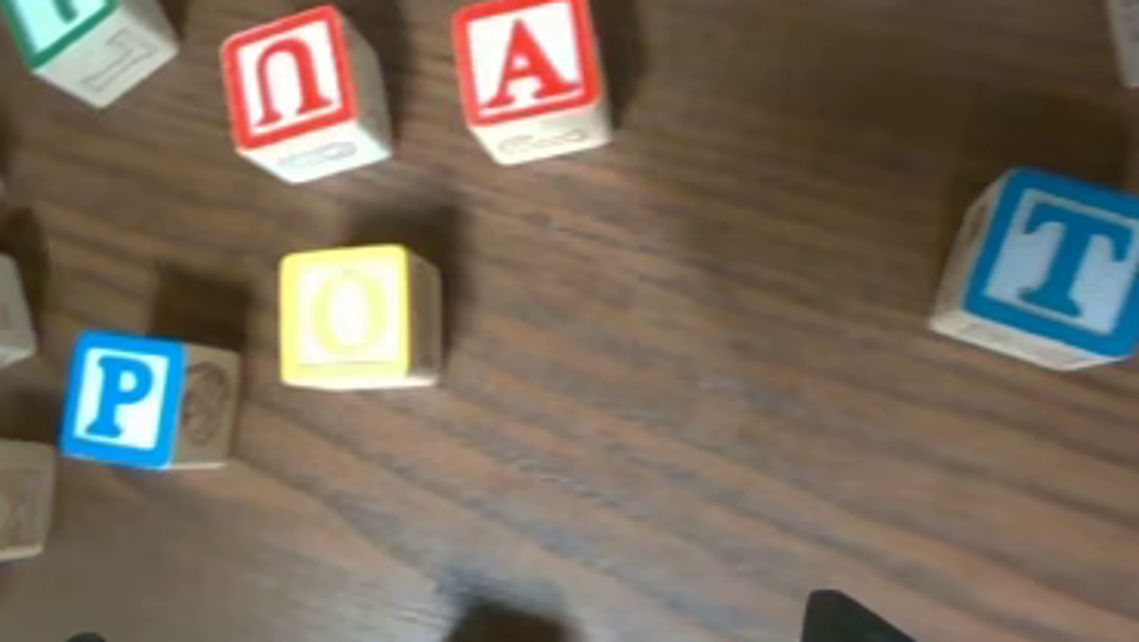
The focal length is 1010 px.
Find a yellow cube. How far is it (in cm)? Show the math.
Location: (362, 291)
Opposite edges: (282, 316), (439, 316)
Size in pixels = 439 - 282 = 157 px
Real size: about 3.6 cm
Distance from the camera = focal length * real size / size in pixels = 1010 * 3.6 / 157 = 23.2 cm
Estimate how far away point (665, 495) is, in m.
0.231
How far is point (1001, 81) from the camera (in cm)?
22.0
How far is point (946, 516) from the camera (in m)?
0.214
